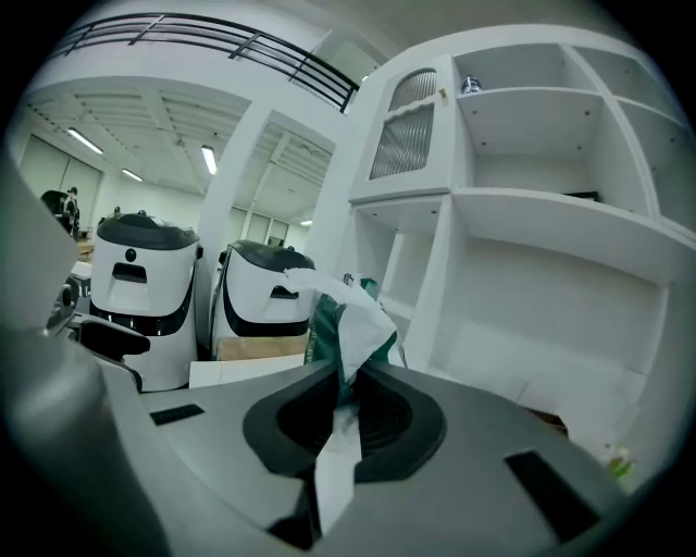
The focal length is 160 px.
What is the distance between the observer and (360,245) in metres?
0.508

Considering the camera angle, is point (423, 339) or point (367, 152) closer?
point (423, 339)

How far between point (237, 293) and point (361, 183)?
76.7 centimetres

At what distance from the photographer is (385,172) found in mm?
384

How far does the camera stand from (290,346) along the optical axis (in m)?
0.649

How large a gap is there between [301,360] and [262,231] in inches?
176.30

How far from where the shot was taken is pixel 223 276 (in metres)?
0.824

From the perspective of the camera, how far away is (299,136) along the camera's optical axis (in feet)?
4.644

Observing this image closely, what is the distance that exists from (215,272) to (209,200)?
0.594 meters

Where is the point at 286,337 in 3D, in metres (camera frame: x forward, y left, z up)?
(0.700, 0.287, -0.271)

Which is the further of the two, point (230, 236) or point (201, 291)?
point (230, 236)

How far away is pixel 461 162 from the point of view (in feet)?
0.949

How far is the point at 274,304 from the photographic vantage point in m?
0.826

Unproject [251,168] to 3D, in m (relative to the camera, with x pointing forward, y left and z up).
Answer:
(2.475, 1.829, 2.064)

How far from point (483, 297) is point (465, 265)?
113 mm

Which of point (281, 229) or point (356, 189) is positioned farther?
point (281, 229)

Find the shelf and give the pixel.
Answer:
(544, 208)

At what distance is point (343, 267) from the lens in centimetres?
48.9
